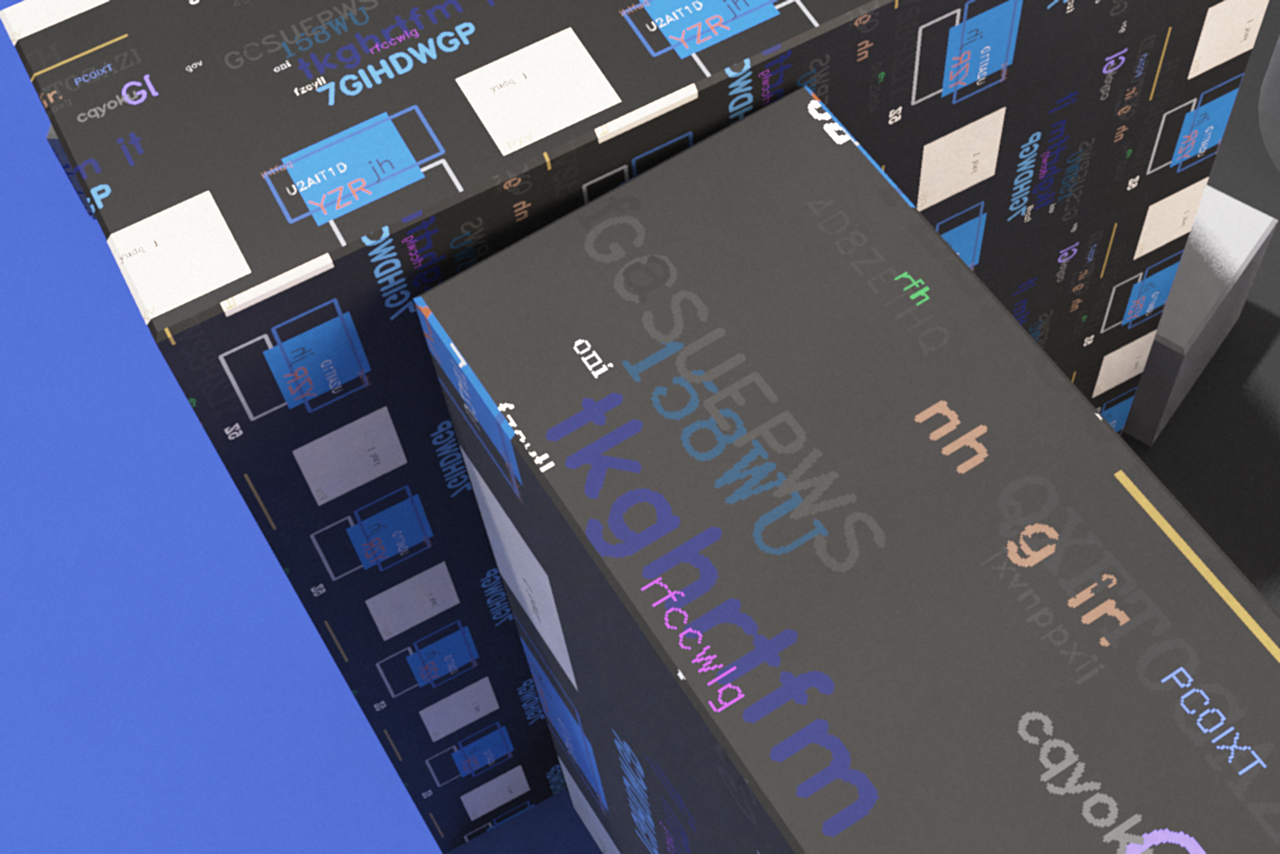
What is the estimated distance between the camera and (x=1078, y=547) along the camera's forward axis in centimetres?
20.3

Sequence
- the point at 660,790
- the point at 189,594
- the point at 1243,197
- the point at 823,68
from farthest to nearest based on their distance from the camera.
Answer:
the point at 1243,197 → the point at 189,594 → the point at 660,790 → the point at 823,68

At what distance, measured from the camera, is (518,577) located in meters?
0.28

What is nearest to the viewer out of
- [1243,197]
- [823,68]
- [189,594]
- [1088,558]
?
[1088,558]

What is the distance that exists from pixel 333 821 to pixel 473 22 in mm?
227

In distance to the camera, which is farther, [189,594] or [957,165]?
[189,594]

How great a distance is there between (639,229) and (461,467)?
61 mm

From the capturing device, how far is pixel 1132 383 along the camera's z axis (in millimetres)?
382

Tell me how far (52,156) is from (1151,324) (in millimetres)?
307

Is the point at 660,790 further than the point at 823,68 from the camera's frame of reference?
Yes

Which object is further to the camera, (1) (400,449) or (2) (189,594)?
(2) (189,594)

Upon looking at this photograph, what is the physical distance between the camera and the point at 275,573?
17.30 inches

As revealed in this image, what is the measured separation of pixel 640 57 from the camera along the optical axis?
0.23 metres

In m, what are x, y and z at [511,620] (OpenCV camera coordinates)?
(-0.023, 0.034, 0.324)

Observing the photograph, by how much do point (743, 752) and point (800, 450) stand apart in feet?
0.12

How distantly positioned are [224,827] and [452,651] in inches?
4.61

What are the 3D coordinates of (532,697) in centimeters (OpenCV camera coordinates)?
(-2.1, 5.3, 35.6)

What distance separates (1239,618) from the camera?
0.20 meters

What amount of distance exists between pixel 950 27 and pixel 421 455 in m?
0.10

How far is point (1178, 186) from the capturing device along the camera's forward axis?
0.32m

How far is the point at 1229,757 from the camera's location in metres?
0.19

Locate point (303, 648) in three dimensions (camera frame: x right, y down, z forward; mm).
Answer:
(-79, 52, 429)

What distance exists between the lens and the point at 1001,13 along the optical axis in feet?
0.82
